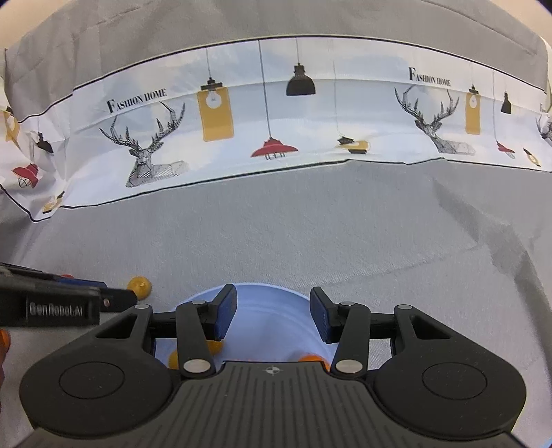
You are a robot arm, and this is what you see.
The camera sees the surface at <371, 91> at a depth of 17.6 inches.
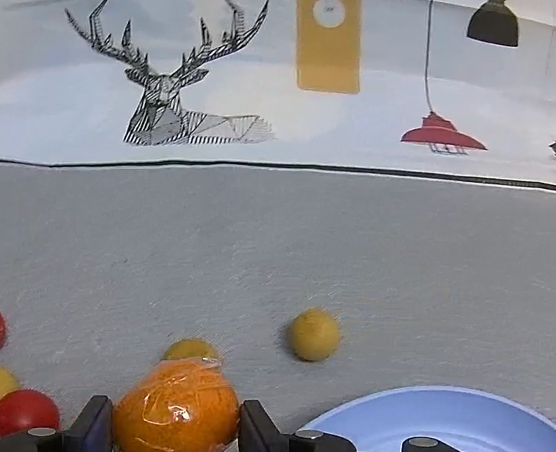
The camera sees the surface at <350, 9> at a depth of 18.5 inches.
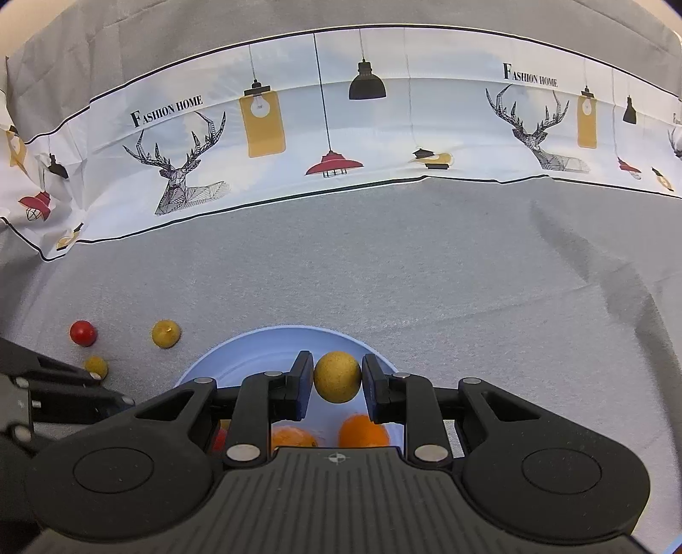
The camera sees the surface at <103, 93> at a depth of 14.1 inches.
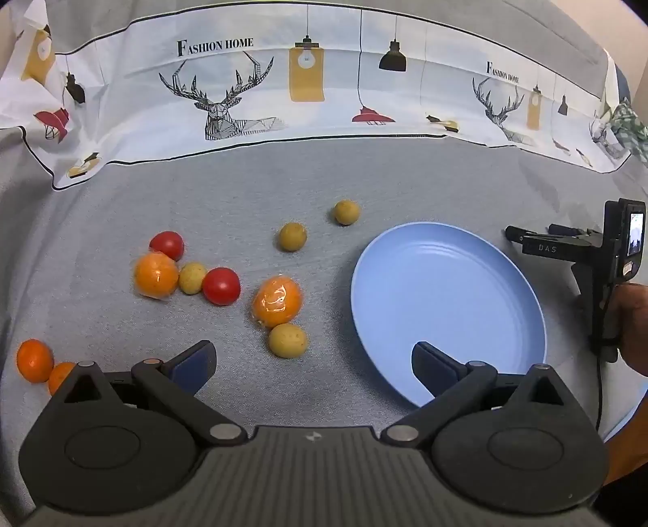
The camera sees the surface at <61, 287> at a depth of 8.9 inches.
